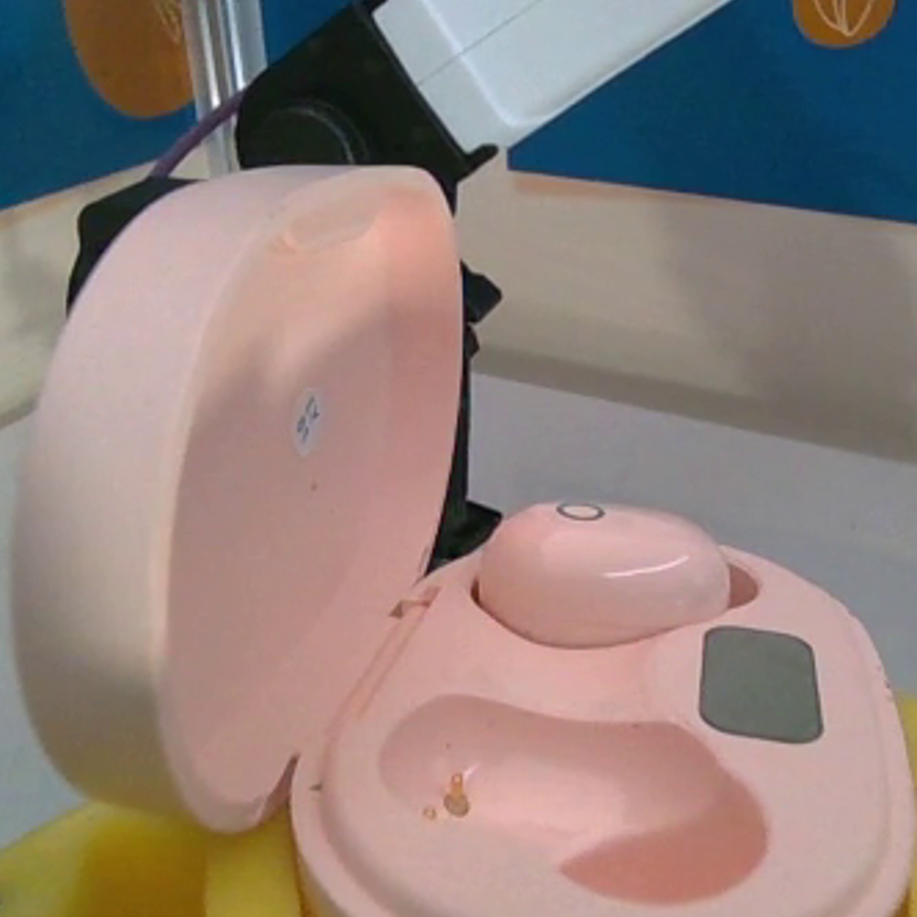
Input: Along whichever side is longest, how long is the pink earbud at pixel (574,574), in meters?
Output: 0.021 meters
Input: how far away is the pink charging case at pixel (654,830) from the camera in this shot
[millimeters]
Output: 71 millimeters
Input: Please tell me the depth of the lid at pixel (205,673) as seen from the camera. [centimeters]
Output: 6.6 centimeters
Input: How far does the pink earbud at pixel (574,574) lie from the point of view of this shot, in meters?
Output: 0.087 meters
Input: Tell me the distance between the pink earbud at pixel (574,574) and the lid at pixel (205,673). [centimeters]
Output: 3.1 centimeters
